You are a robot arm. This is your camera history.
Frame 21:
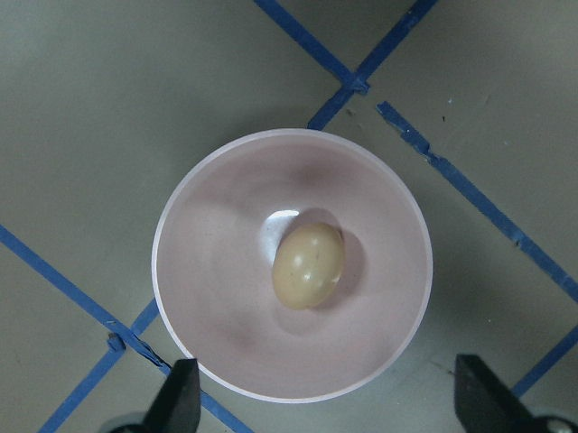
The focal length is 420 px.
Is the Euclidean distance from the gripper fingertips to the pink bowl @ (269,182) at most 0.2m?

yes

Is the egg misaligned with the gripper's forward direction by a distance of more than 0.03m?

no

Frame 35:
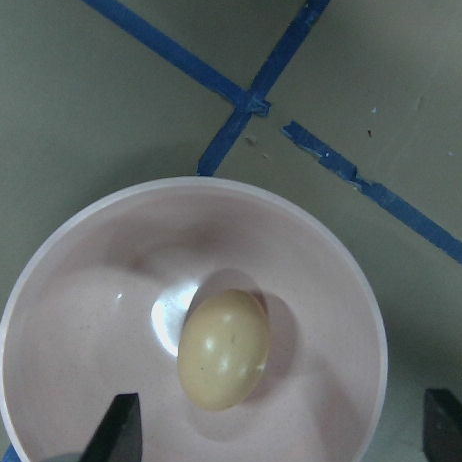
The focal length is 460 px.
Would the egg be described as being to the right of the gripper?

no

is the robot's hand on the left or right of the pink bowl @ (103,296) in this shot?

right

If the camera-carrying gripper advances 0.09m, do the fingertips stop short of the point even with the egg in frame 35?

no

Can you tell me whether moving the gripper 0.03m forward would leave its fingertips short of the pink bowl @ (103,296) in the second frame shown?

yes

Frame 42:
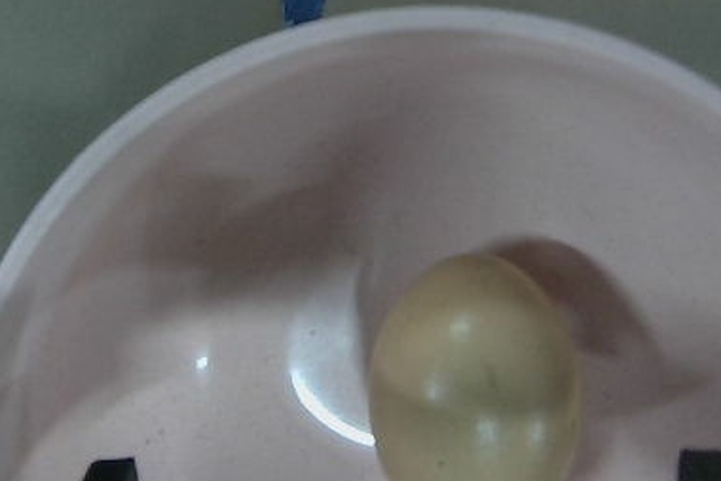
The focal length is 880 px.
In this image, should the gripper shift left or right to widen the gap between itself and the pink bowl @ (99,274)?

right

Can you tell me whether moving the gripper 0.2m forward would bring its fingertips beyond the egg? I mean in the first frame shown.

yes

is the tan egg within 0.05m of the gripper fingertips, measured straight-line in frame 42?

yes

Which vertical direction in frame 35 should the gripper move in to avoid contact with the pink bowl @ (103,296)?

down

